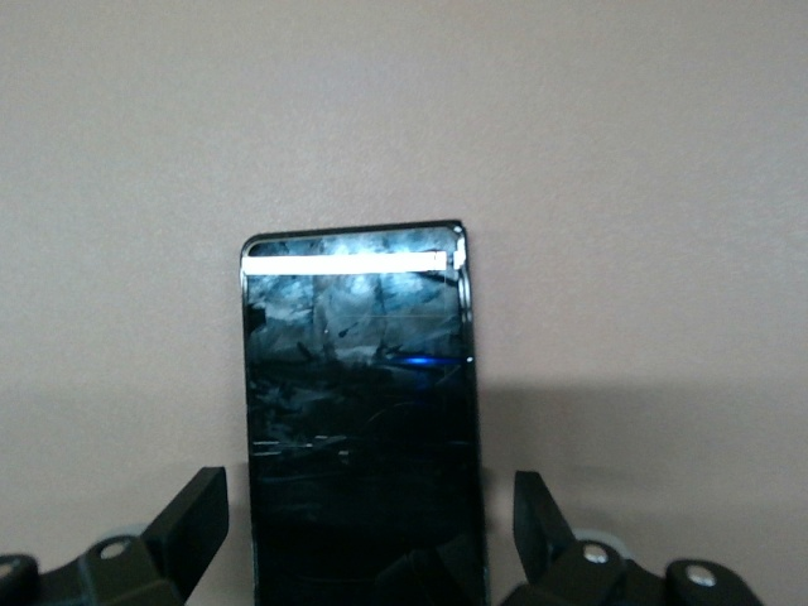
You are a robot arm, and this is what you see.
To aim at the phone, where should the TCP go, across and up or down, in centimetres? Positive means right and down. [-0.3, -2.3]
